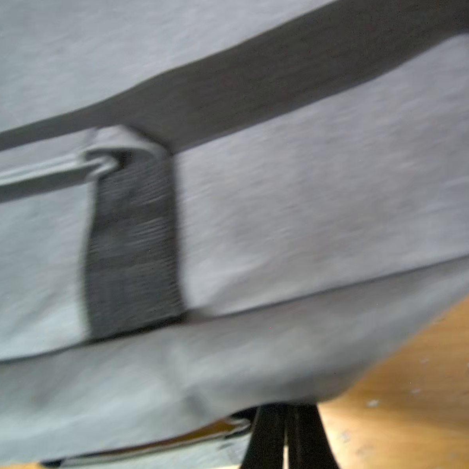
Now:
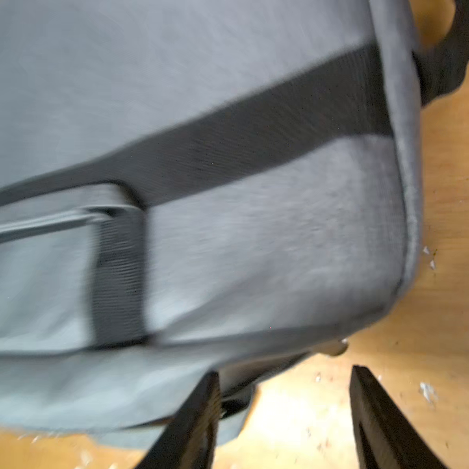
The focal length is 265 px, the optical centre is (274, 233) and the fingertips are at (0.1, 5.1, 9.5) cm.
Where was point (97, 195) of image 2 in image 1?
[105, 136]
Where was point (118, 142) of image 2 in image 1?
[125, 84]
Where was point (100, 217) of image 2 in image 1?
[107, 166]
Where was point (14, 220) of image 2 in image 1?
out of view
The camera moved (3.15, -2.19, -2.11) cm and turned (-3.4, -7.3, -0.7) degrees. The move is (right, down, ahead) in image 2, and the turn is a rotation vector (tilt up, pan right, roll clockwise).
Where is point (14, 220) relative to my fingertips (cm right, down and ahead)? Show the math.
In image 1: out of view, so can't triangulate
Depth by eye: about 14.5 cm
Right of the camera = (x - centre x) * depth / focal length = (14 - 274) * 14.5 / 265 = -14.2 cm
Down from the camera = (y - centre y) * depth / focal length = (220 - 233) * 14.5 / 265 = -0.7 cm
Offset = (right, down, depth) - fingertips = (-14.2, -0.7, 14.5) - (0.1, 5.1, 9.5) = (-14.3, -5.8, 5.0) cm
Would closing now pinch that exact spot? no
